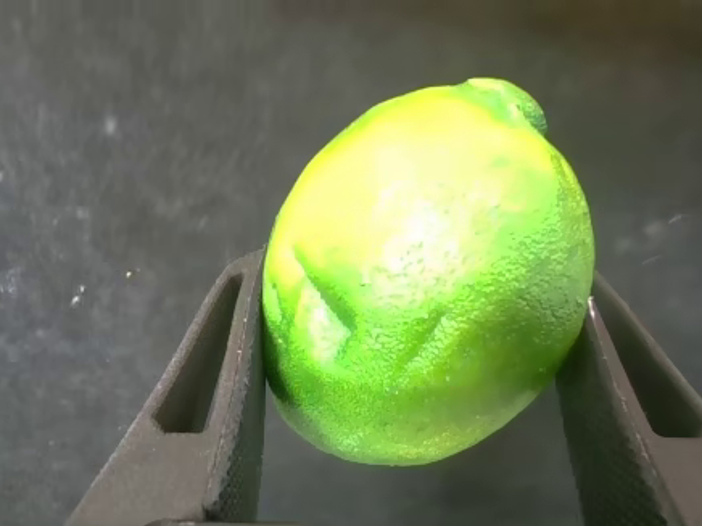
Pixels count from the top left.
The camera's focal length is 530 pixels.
grip width for the green fruit = 6.4 centimeters.
